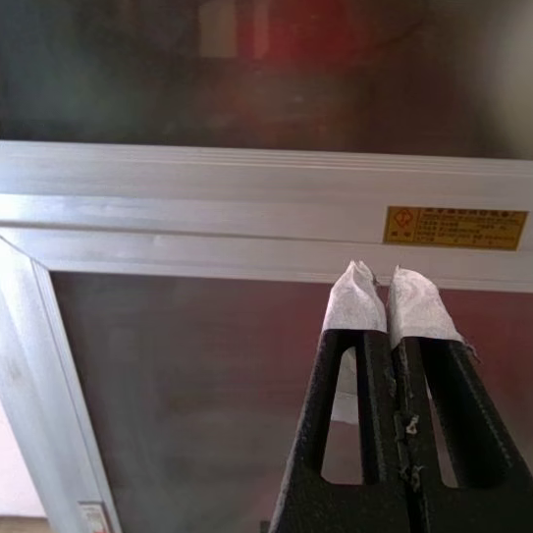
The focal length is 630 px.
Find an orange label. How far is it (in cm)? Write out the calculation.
Location: (454, 229)
Edges: (384, 225), (523, 231)
Apparent size = sqrt((523 - 384)**2 + (231 - 225)**2) = 139 px
Physical size ~ 8.7 cm
Depth = focal length * physical size / apparent size = 630 * 8.7 / 139 = 39.4 cm
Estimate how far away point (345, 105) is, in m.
0.354
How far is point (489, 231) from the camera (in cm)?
39.4
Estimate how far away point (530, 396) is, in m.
0.496
